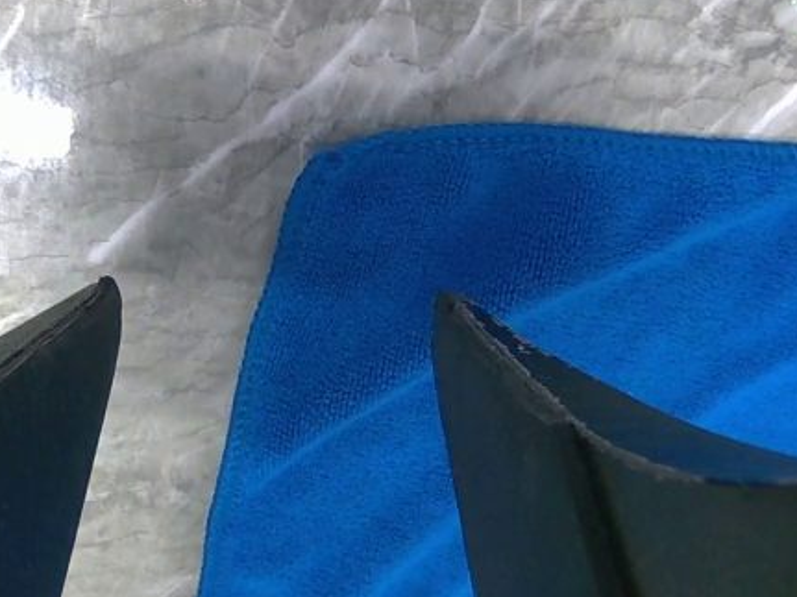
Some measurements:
What is the Euclidean distance from the gripper fingertips to the blue towel seen at (714,276), in inches? Leave out the unit. -> 4.6
